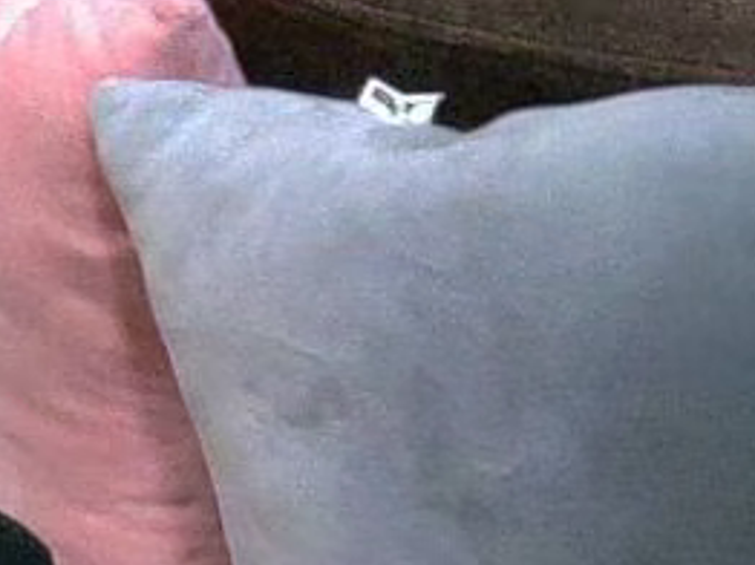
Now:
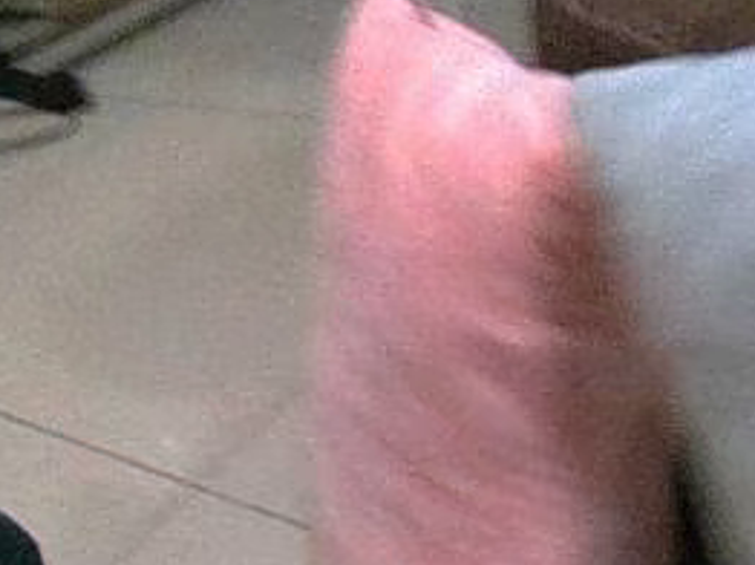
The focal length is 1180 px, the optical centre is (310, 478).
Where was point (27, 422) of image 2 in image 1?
out of view
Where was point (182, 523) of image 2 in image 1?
out of view
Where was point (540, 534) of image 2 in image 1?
[152, 446]
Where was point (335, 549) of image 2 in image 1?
out of view
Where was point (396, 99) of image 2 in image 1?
out of view
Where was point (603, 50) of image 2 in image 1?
out of view
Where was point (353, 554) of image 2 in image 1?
out of view
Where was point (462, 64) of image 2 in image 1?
out of view
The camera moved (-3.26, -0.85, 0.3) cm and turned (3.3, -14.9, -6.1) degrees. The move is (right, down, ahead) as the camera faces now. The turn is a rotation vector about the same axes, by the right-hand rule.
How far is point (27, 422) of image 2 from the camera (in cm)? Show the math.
Match in image 1: out of view, so can't triangulate
Estimated depth: about 100.7 cm
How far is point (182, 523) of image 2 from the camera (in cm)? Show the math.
Match in image 1: out of view, so can't triangulate
Estimated depth: about 86.6 cm
